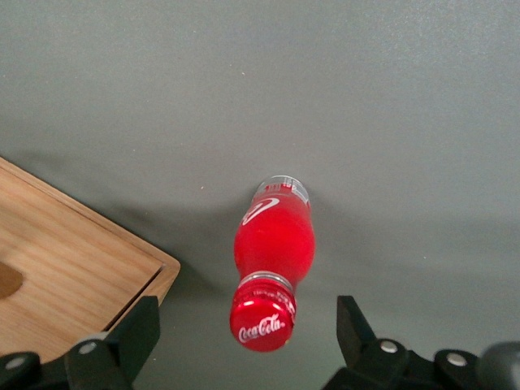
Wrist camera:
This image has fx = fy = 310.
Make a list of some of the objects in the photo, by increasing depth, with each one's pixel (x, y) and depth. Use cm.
1. red coca-cola bottle: [275, 245], 17.3 cm
2. wooden box: [69, 272], 23.1 cm

